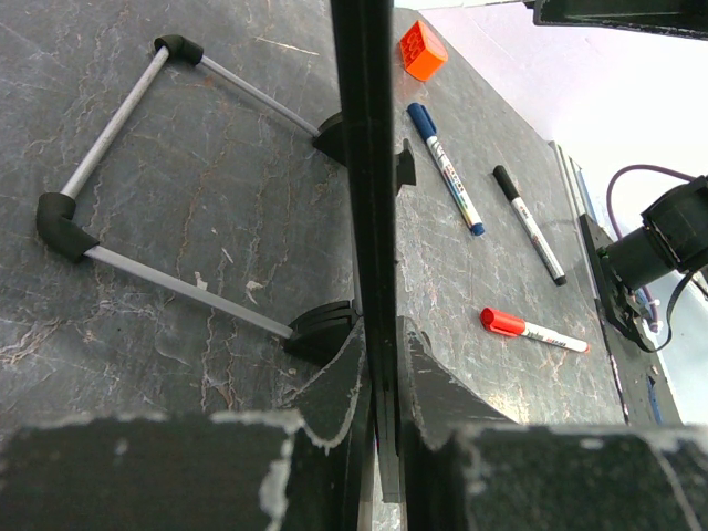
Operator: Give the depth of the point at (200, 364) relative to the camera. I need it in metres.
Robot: Looks like 0.182 meters.
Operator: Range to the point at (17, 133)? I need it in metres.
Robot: Looks like 0.186 meters.
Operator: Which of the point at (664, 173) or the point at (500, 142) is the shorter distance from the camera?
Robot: I'd say the point at (500, 142).
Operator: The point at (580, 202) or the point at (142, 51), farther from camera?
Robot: The point at (580, 202) is deeper.
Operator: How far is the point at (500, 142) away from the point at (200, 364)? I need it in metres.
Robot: It's about 0.501 meters.
